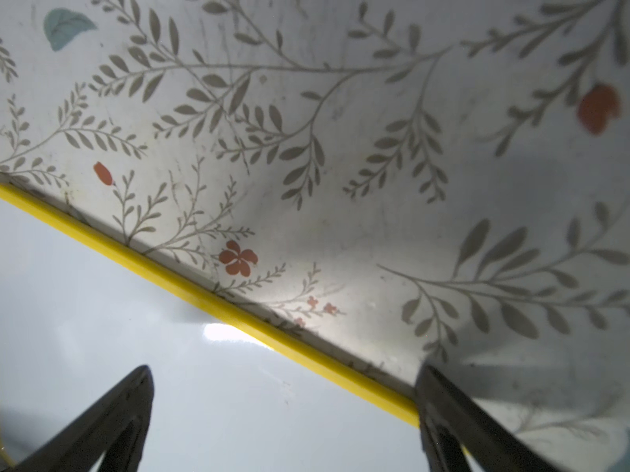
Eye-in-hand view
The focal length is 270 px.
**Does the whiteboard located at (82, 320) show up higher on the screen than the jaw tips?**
yes

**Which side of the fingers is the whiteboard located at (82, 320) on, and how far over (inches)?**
4.2 in to the left

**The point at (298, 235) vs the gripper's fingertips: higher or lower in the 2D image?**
higher

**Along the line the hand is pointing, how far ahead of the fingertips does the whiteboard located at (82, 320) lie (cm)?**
4.0 cm

